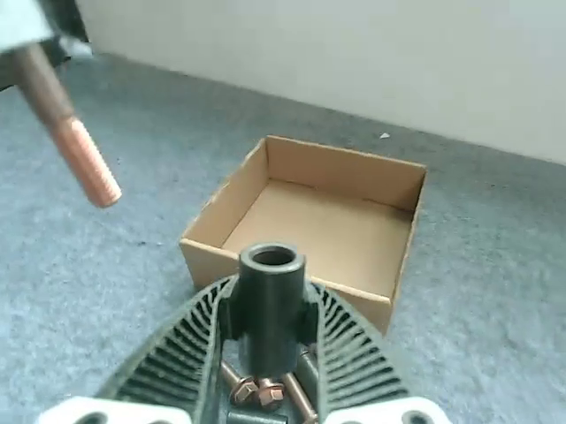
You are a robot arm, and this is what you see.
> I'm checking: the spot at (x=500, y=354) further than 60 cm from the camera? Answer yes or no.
no
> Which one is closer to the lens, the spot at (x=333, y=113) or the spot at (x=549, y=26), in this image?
the spot at (x=549, y=26)
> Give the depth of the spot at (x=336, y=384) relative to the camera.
about 8.3 cm
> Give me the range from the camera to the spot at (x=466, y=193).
about 39.2 cm
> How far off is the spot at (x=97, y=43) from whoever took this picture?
about 69.4 cm
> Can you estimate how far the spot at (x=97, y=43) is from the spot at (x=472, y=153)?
about 63.5 cm
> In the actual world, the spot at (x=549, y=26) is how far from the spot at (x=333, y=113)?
about 24.2 cm
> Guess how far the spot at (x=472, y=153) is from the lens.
about 44.2 cm
